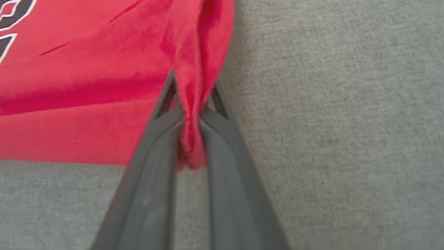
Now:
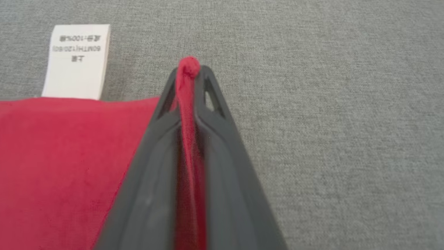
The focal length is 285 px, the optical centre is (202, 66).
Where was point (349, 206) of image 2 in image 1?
out of view
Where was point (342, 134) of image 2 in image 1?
out of view
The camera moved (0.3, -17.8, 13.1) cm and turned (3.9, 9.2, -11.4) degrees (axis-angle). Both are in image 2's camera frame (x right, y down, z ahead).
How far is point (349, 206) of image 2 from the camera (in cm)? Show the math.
In image 1: out of view, so can't triangulate
Depth by eye ≈ 10.7 cm
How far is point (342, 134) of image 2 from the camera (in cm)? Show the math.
In image 1: out of view, so can't triangulate
Depth by eye ≈ 12.6 cm
